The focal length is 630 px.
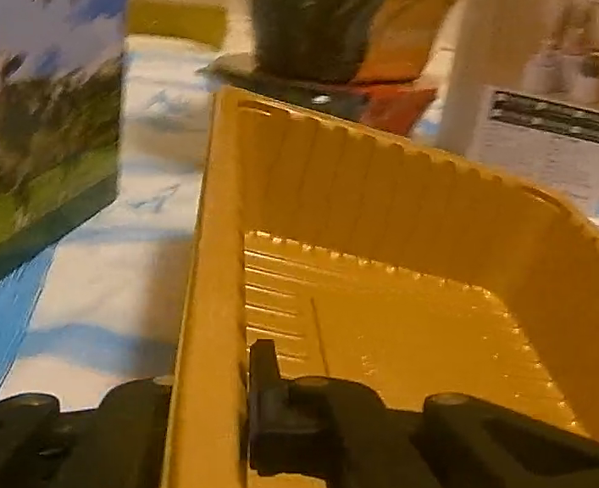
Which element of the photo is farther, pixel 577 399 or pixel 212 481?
pixel 577 399

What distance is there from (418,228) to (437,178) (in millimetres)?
28

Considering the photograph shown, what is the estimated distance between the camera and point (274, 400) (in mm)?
109

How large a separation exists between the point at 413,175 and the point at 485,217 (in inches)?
1.86

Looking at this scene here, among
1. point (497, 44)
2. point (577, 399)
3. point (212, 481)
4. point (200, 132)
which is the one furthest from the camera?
point (200, 132)

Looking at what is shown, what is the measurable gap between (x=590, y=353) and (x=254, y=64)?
0.298m

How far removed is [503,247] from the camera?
0.333 metres

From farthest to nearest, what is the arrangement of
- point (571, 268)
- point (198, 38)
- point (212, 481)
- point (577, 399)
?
point (198, 38), point (571, 268), point (577, 399), point (212, 481)

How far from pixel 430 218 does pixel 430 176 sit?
2.2cm

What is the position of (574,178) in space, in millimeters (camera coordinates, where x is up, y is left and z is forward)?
(50, -229, 488)

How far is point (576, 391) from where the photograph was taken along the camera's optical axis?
26.8 cm

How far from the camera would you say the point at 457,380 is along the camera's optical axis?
26.7 centimetres

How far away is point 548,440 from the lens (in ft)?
0.266

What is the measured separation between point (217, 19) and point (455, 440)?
2.789 feet

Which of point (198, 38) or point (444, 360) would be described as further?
point (198, 38)

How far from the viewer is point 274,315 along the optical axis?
27.3 cm

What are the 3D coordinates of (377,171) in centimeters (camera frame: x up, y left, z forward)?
(3.6, -3.9, 31.5)

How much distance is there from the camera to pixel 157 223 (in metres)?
0.365

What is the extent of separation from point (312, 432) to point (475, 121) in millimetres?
420

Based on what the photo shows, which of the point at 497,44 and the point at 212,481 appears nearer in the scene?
the point at 212,481

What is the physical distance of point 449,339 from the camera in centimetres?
29.4

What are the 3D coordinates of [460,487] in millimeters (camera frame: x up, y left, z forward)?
(-33, -22, 80)

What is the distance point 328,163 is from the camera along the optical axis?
311 mm
